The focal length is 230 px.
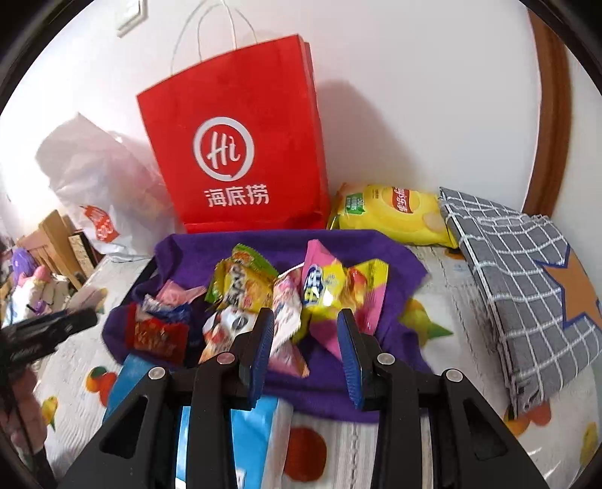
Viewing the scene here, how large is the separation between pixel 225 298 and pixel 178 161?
20.2 centimetres

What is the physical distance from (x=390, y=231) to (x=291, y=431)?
0.26 m

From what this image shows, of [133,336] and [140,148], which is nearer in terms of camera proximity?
[133,336]

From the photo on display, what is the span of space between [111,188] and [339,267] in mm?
353

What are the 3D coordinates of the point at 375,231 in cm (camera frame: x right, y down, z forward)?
(8.6, -3.0, 27.8)

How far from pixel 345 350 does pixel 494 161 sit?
0.45 meters

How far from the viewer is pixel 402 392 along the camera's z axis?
2.31 inches

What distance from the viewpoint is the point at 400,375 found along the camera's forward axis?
0.220ft

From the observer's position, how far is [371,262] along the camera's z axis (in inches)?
8.41

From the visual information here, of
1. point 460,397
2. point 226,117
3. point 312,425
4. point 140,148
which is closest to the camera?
point 460,397

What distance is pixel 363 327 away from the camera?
0.624ft

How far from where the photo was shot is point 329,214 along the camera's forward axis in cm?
31.3

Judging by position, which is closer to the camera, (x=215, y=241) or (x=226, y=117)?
(x=226, y=117)

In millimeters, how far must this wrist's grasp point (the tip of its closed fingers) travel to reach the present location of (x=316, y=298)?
59

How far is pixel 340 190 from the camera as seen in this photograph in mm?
350

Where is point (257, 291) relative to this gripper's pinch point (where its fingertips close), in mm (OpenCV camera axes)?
(-45, -4, 77)

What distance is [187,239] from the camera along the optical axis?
331 mm

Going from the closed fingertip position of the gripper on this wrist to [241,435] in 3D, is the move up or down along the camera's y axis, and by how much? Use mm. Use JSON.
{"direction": "down", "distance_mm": 75}

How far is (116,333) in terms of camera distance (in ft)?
0.68

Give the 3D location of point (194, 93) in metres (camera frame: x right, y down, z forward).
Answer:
(-0.128, -0.186, 0.194)

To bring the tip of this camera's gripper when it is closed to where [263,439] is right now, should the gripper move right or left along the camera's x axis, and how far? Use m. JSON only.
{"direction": "left", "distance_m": 0.027}

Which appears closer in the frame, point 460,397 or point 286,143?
point 460,397

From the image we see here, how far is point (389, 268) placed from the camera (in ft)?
0.79

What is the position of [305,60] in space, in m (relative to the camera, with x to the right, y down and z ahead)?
(0.000, -0.195, 0.171)

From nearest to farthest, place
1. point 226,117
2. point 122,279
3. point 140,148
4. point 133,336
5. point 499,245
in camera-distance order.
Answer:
point 133,336 < point 226,117 < point 499,245 < point 122,279 < point 140,148

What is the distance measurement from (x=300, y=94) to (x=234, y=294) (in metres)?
0.20

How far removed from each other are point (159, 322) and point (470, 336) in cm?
31.7
